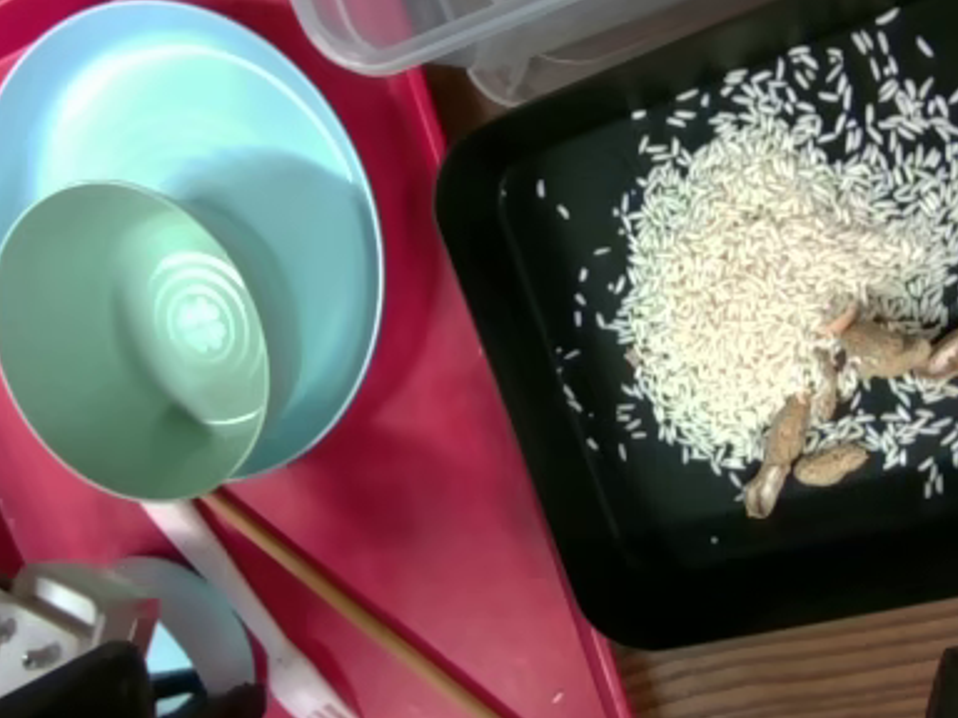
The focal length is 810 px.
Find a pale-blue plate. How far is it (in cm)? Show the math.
Location: (155, 100)
Edges: (7, 76), (373, 348)
Size in pixels = sqrt((373 - 7)^2 + (348 - 76)^2) = 456 px
Real size: about 18.0 cm
Distance from the camera = focal length * real size / size in pixels = 810 * 18.0 / 456 = 32.0 cm
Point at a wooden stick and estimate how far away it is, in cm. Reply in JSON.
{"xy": [228, 512], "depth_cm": 35.5}
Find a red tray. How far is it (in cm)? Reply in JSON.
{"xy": [405, 502], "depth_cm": 33.7}
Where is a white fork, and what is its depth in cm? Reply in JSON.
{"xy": [305, 696], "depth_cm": 37.2}
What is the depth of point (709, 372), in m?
0.287
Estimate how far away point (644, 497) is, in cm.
31.0
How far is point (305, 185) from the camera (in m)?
0.308
